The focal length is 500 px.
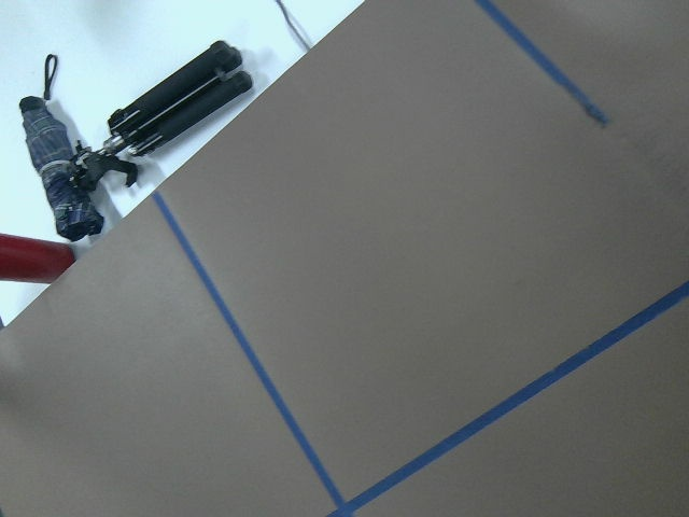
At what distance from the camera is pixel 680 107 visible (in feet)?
1.34

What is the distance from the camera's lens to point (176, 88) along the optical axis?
0.65 meters

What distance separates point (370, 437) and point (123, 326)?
0.31 metres

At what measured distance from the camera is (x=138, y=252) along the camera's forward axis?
571 mm

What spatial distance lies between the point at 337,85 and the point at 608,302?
0.32 metres

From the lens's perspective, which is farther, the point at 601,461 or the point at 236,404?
the point at 236,404

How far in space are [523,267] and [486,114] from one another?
5.67 inches

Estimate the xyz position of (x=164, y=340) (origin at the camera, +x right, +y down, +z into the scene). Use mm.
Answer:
(-198, 87, 550)

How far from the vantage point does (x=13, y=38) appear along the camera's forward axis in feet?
2.68

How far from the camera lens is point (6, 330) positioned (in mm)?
626

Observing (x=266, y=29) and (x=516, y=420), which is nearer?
(x=516, y=420)

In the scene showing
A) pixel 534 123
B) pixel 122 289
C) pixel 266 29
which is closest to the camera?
pixel 534 123

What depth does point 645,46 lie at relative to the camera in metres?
0.42

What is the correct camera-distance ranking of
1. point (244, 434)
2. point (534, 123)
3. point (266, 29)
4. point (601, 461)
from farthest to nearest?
1. point (266, 29)
2. point (244, 434)
3. point (534, 123)
4. point (601, 461)

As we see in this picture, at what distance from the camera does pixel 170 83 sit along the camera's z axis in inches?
25.35

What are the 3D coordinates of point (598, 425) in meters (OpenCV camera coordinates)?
(0.207, 0.134, 0.408)

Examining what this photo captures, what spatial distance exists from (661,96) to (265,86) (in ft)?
1.47

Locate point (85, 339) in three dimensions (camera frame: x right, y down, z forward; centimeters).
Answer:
(-30.3, 9.2, 58.5)

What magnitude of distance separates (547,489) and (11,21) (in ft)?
3.33

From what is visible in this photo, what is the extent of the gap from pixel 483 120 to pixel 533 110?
0.141 feet

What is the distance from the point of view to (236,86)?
2.106ft

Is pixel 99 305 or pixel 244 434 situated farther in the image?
pixel 99 305

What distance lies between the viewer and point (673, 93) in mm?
411
